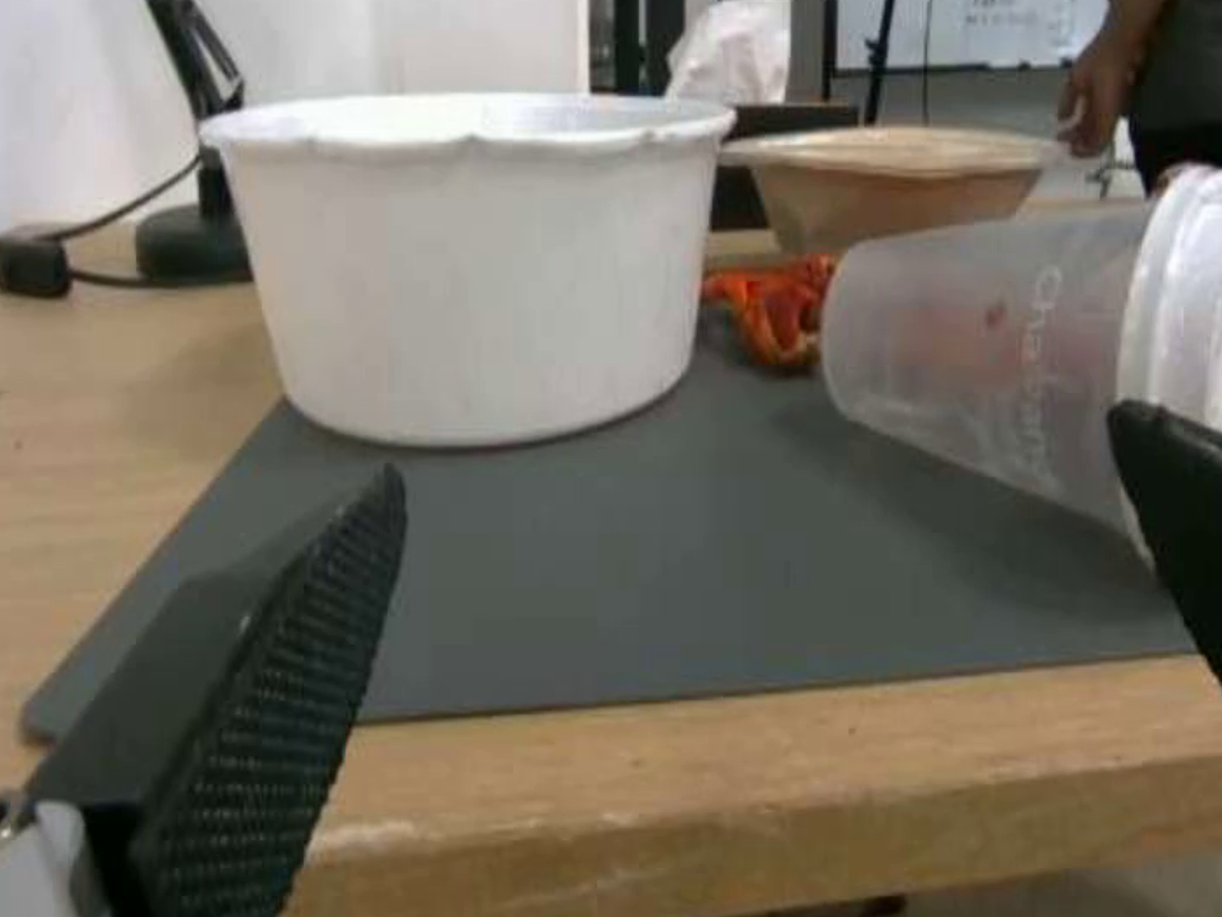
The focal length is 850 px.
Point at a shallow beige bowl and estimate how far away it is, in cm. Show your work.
Location: (835, 189)
Opposite edges: (761, 197), (1041, 171)
Span in the image = √((1041 - 761)² + (197 - 171)²) = 281 px
Actual span ≈ 16.1 cm
Depth = focal length × actual span / span in the image = 850 × 16.1 / 281 = 48.7 cm
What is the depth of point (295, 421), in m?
0.355
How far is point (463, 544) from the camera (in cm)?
27.0
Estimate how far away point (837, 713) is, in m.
0.204
